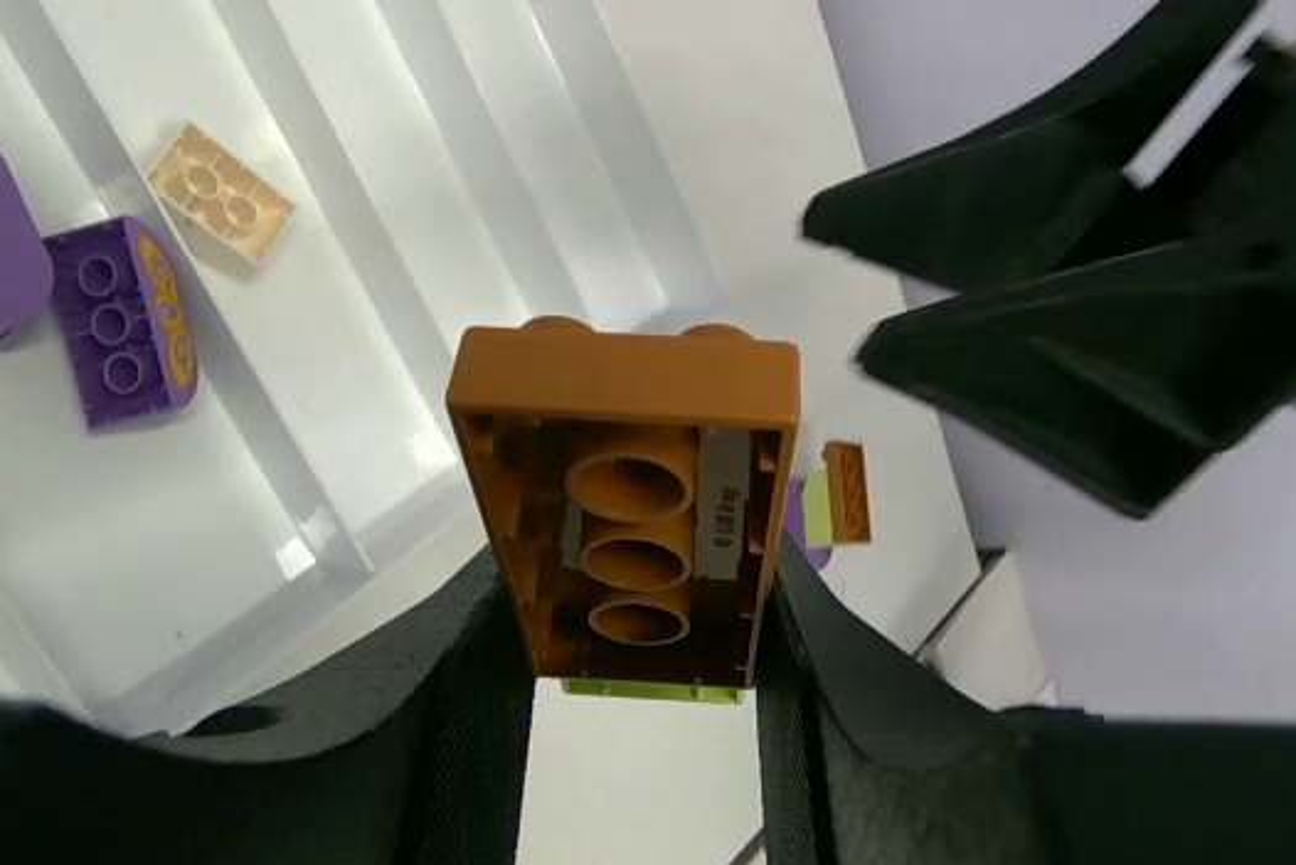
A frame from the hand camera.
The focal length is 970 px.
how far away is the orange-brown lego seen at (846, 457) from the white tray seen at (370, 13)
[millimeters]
About 356 mm.

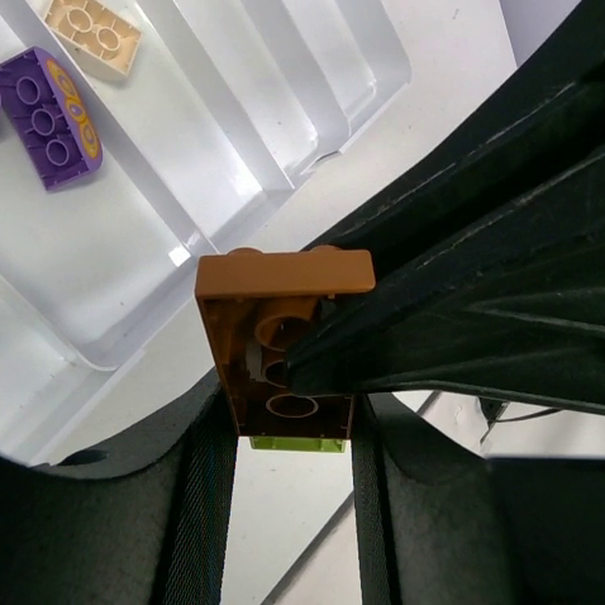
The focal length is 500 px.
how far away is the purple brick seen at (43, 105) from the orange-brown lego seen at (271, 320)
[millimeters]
About 226 mm.

